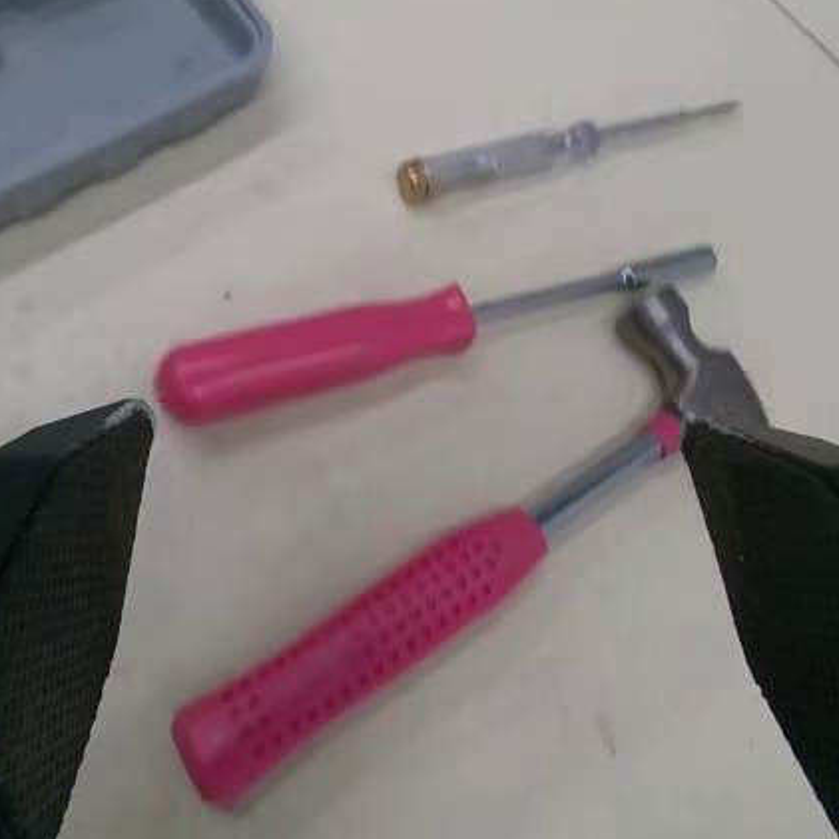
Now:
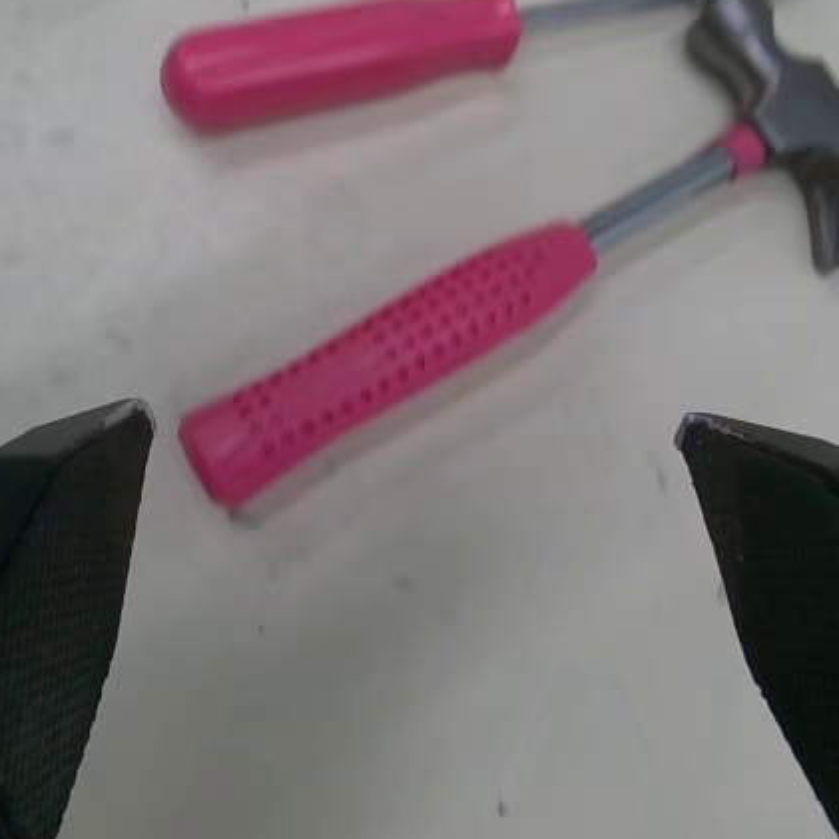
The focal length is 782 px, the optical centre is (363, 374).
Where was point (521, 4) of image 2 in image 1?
[474, 304]
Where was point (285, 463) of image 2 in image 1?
[271, 758]
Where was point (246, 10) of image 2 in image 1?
[229, 303]
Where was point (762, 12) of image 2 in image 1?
[679, 310]
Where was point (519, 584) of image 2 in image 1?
out of view
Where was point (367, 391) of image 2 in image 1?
[347, 686]
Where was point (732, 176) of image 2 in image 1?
[661, 457]
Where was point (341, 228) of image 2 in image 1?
[318, 512]
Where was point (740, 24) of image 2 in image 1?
[662, 321]
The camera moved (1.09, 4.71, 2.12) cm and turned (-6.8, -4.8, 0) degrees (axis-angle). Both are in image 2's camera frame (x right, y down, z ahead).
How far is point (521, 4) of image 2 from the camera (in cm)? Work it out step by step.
Match in image 1: (474, 304)
Lens distortion: small
Without the rotation = (474, 304) rotated by (6.8, 4.8, 0) degrees = (545, 207)
Disparity in y = 207 − 4 = 203 px
Pixels from centre = 207 − 374 = -167 px
Depth = (focal length × move down − pixels from centre × move ahead) / disparity = (782 × 4.71 − (-167) × 2.12) / 203 = (3683.22 − (-354.04)) / 203 = 4037.26 / 203 = 19.9 cm
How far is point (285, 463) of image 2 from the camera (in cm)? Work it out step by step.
Match in image 1: (271, 758)
Lens distortion: small
Without the rotation = (271, 758) rotated by (6.8, 4.8, 0) degrees = (340, 647)
Disparity in y = 647 − 463 = 184 px
Pixels from centre = 647 − 374 = 273 px
Depth = (focal length × move down − pixels from centre × move ahead) / disparity = (782 × 4.71 − 273 × 2.12) / 184 = (3683.22 − 578.76) / 184 = 3104.46 / 184 = 16.9 cm
